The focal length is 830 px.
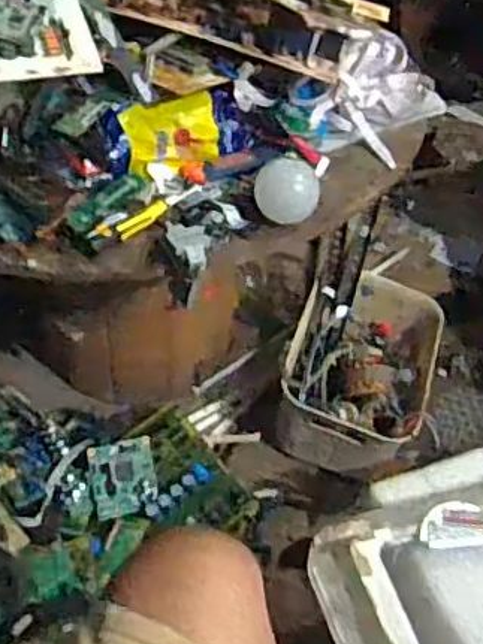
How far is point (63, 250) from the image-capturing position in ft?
2.602

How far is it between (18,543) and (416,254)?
88.1cm

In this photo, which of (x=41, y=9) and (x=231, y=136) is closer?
(x=41, y=9)

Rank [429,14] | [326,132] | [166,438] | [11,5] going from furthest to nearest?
[429,14], [166,438], [326,132], [11,5]

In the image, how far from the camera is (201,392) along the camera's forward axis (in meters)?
1.275

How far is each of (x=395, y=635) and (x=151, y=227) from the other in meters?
0.438

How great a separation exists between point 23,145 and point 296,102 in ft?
0.943

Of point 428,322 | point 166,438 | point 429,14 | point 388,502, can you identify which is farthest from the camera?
point 429,14

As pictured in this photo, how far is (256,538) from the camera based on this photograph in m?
1.129

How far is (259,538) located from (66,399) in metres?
0.359

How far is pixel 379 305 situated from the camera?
134.0cm

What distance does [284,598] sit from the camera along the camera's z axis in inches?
43.23

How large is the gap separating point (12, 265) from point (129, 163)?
16.1 cm

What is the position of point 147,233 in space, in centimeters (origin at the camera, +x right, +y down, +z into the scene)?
(-9.0, -8.5, 81.1)

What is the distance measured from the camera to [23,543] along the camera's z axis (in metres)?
1.035

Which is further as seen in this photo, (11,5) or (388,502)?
(388,502)

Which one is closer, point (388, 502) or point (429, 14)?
point (388, 502)

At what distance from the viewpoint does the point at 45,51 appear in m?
0.697

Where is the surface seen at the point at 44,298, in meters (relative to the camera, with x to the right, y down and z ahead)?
(-0.310, -0.038, 1.346)

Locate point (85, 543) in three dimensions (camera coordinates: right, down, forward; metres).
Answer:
(-0.195, 0.279, 1.071)

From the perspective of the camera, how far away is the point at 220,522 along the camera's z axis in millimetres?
1111

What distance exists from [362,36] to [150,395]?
0.609 meters

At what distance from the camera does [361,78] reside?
0.919 meters
